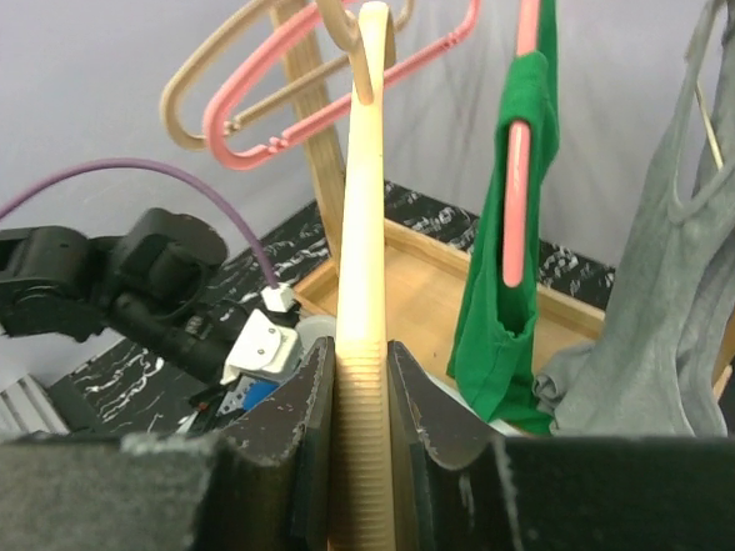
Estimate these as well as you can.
1. Compare point (389, 499) with point (421, 75): which one is closer to the camera?
point (389, 499)
2. Camera-to-point (91, 315) range?
38.3 cm
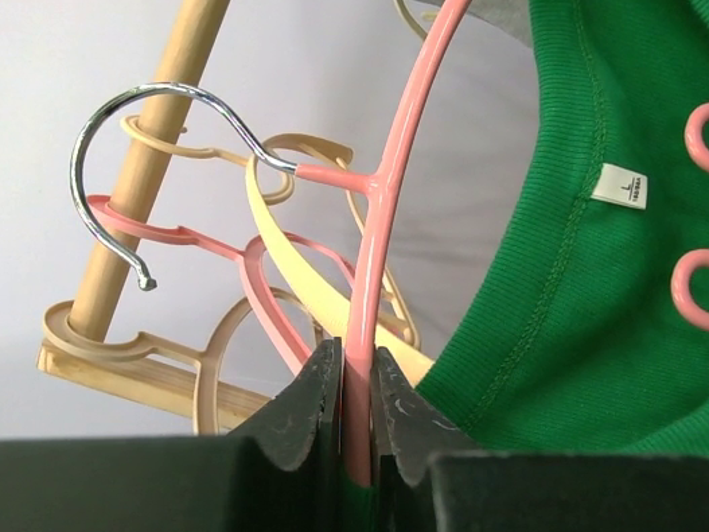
3. Compare point (215, 27) with point (62, 282): which one is closer to the camera?
point (215, 27)
4. Camera-to-point (690, 317) range?
15.4 cm
